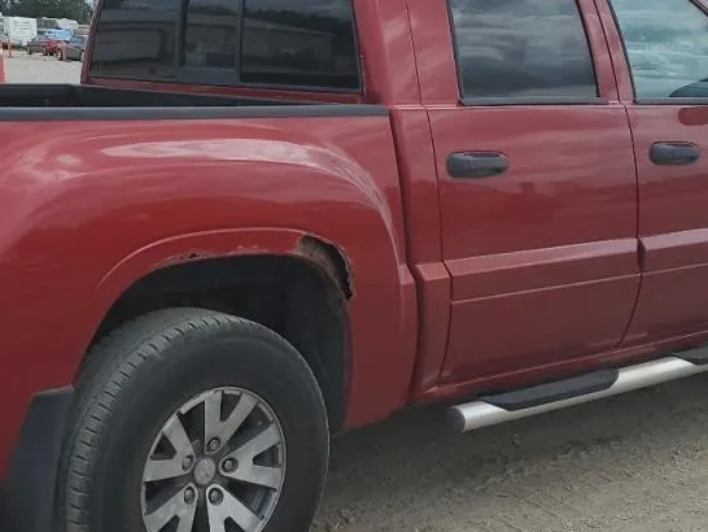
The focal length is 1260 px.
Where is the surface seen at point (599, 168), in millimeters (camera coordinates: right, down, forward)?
(838, -339, 4422)

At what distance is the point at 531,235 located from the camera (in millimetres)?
4200

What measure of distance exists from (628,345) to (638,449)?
0.62m

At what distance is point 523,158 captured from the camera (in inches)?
164

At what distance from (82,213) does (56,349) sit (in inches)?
13.4

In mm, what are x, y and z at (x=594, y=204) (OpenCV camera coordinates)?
(818, -213, 4408)

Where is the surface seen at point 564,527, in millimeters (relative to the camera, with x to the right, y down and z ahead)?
(693, 866, 4300)

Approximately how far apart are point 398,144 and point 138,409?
3.98 ft

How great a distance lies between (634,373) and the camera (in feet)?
15.0

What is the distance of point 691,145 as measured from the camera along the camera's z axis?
4.79 m

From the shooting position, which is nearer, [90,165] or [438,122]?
[90,165]

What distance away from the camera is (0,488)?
310cm

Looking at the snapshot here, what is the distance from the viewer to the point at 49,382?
3.04m

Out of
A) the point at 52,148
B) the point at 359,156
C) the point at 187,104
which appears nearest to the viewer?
the point at 52,148

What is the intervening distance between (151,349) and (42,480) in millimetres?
421

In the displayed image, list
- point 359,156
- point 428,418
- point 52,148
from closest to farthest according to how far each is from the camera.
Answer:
point 52,148 → point 359,156 → point 428,418

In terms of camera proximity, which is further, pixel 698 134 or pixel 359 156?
pixel 698 134

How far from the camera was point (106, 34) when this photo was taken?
200 inches

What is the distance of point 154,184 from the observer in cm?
317

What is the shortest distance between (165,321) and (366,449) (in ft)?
6.13

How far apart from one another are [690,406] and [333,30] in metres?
2.69

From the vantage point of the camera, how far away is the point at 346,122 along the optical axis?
12.1 feet
